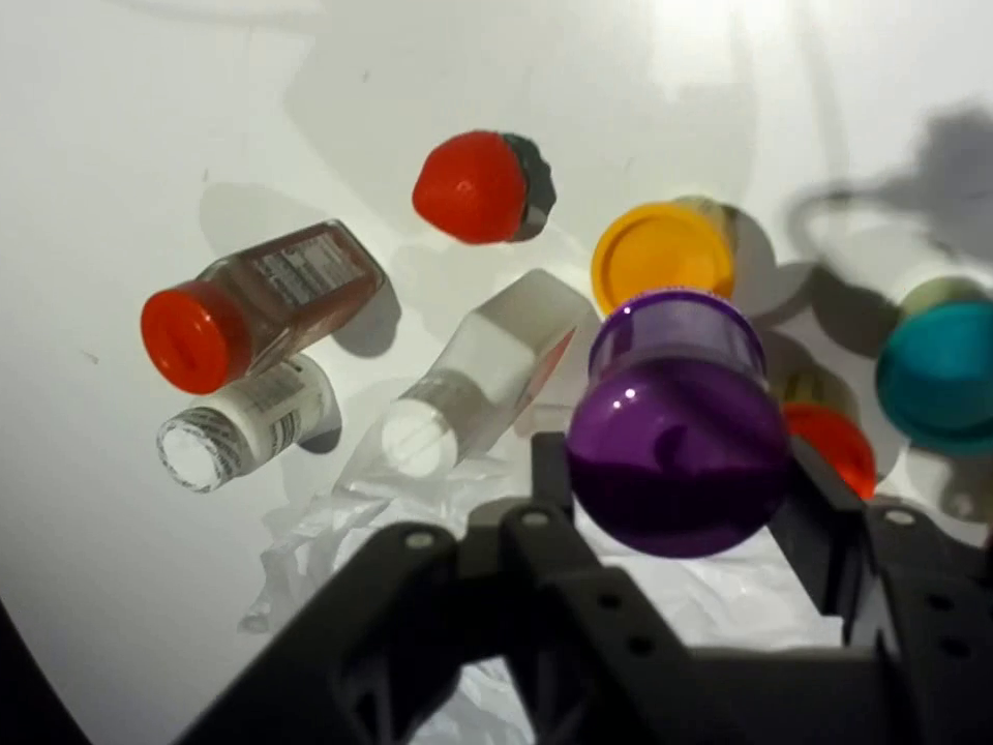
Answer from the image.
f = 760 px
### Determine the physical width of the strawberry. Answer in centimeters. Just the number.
4.5

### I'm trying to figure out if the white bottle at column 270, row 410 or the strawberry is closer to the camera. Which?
strawberry

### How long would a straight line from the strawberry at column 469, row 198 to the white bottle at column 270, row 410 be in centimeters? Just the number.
16.0

